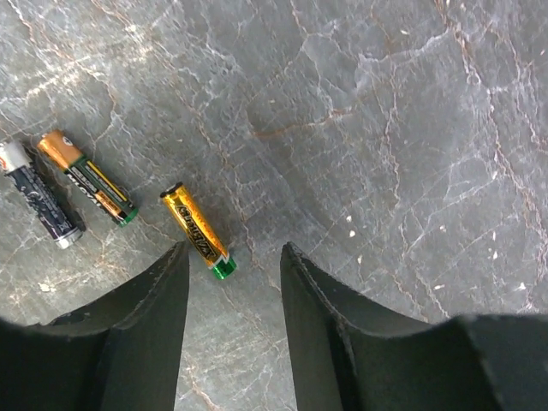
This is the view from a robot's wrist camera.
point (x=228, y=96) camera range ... 5.6 inches
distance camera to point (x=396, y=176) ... 6.6 inches
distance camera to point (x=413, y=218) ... 6.9 inches
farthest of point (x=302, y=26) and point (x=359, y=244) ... point (x=359, y=244)
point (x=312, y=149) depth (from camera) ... 6.1 inches
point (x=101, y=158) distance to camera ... 5.3 inches
